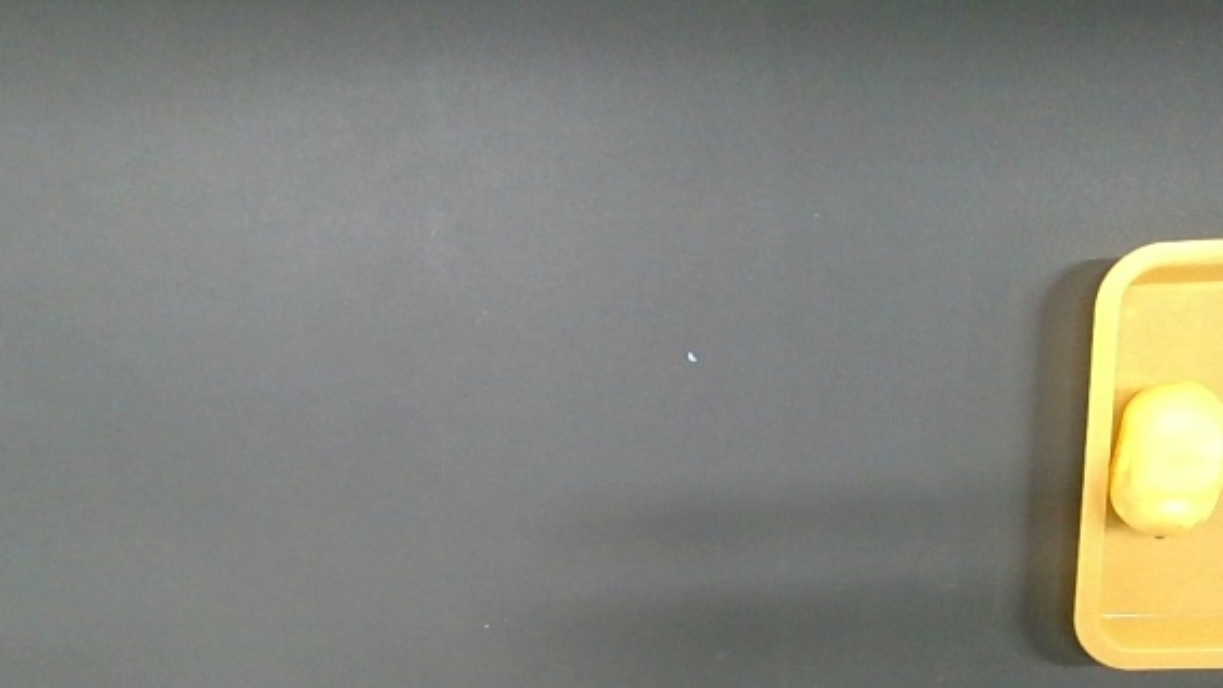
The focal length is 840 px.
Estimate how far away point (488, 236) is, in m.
0.531
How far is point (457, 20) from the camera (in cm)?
51.1
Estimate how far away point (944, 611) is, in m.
0.555
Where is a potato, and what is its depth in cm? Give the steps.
Pixel: (1167, 457)
Opposite edges: (1167, 384), (1167, 535)
Apparent span = 535 - 384 = 151 px
Actual span ≈ 9.0 cm
Distance from the camera = focal length × actual span / apparent span = 840 × 9.0 / 151 = 50.1 cm
